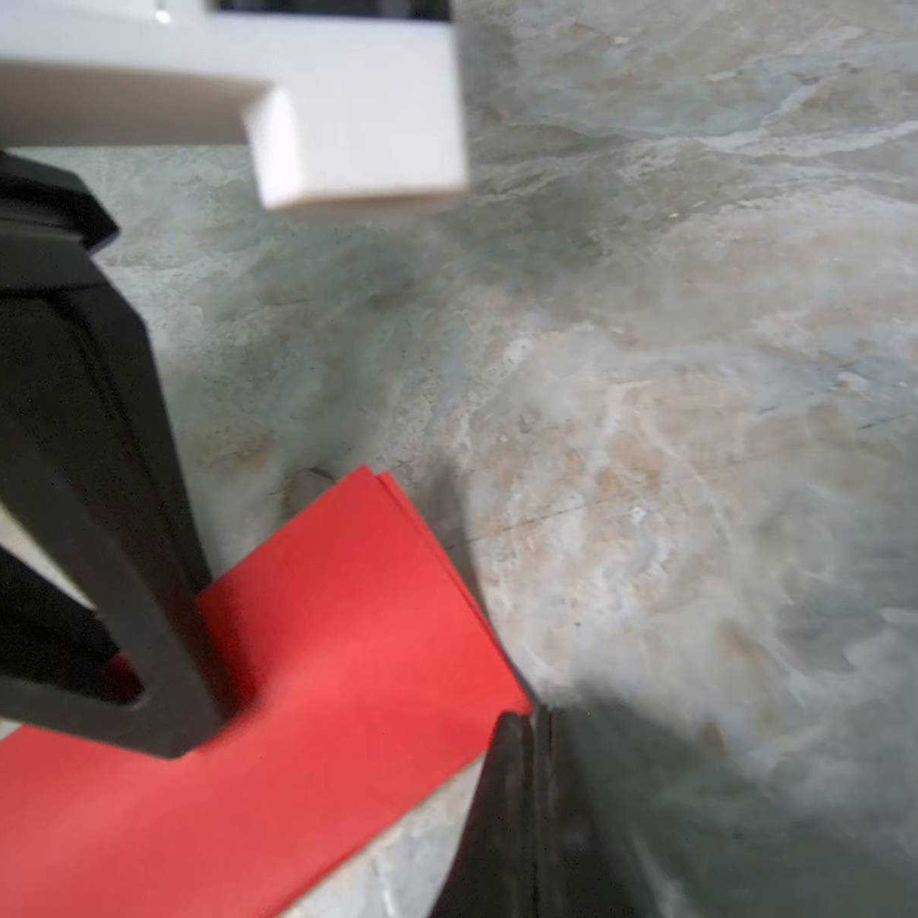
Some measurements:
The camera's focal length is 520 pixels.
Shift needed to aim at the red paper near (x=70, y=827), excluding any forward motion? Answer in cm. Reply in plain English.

To point right at the red paper, I need to shift 9.0 cm to the left and 1.9 cm down.

